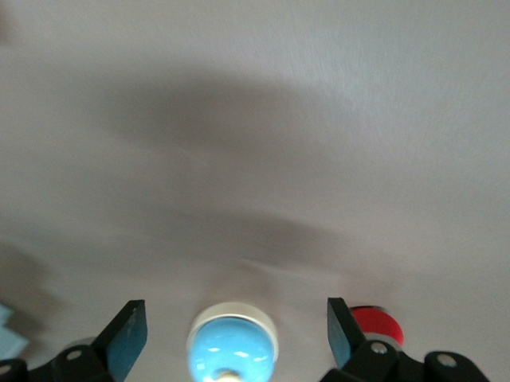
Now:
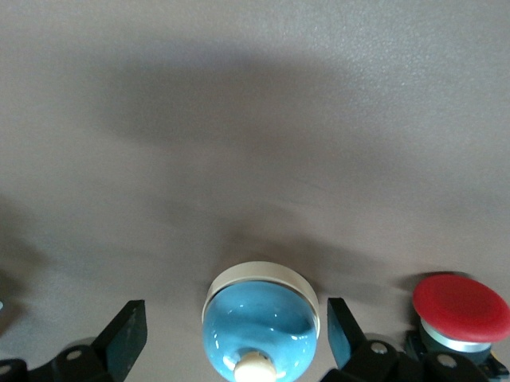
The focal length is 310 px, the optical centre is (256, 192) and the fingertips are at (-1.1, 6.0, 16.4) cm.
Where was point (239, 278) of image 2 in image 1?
[220, 315]
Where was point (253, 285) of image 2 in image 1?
[229, 321]
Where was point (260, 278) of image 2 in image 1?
[234, 315]
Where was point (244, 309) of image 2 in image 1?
[222, 339]
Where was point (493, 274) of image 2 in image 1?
[398, 307]
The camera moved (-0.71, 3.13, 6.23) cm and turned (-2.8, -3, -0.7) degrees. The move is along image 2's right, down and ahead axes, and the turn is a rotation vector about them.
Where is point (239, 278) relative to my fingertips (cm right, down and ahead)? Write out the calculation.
Same point in image 1: (220, 315)
Lens distortion: small, but the point shifts too little to triangulate reliably
Depth by eye ≈ 15.3 cm
Right of the camera = (x − centre x) × depth / focal length = (239 − 256) × 15.3 / 310 = -0.8 cm
Down from the camera = (y − centre y) × depth / focal length = (278 − 192) × 15.3 / 310 = 4.2 cm
From the fingertips = (right, down, depth) − fingertips = (-0.8, 4.2, 15.3) − (-1.1, 6.0, 16.4) = (0.3, -1.8, -1.1) cm
Would the fingertips close on that exact spot? no
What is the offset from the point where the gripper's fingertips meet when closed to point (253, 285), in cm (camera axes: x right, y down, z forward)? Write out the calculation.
Same point in image 1: (229, 321)
Lens distortion: small
Corrected for the turn = (229, 321) rotated by (2.8, 3, 0.7) degrees = (244, 303)
Shift in y = 303 − 285 = 18 px
Pixels from centre = 303 − 192 = 111 px
Depth = (focal length × move down − pixels from centre × move ahead) / shift = (310 × 3.13 − 111 × 6.23) / 18 = (970.3 − 691.53) / 18 = 278.77 / 18 = 15.5 cm
Right of the camera = (x − centre x) × depth / focal length = (253 − 256) × 15.5 / 310 = -0.1 cm
Down from the camera = (y − centre y) × depth / focal length = (285 − 192) × 15.5 / 310 = 4.7 cm
From the fingertips = (right, down, depth) − fingertips = (-0.1, 4.7, 15.5) − (-1.1, 6.0, 16.4) = (1.0, -1.3, -0.9) cm
Would the fingertips close on that exact spot? maybe
